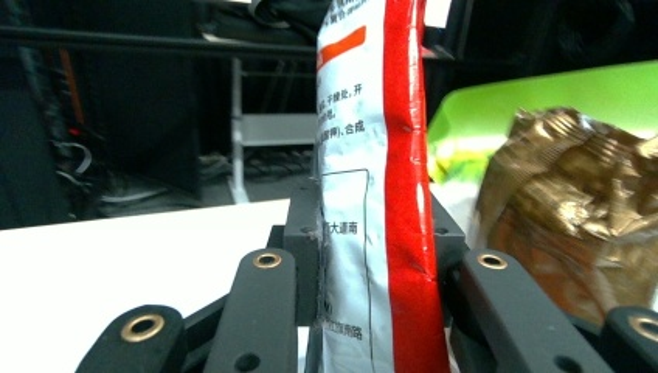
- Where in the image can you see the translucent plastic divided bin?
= no translucent plastic divided bin in this image
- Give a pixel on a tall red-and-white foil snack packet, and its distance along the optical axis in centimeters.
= x=380, y=177, 7.7 centimeters
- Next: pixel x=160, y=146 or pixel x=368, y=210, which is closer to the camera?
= pixel x=368, y=210
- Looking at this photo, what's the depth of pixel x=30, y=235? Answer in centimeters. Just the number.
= 30.2
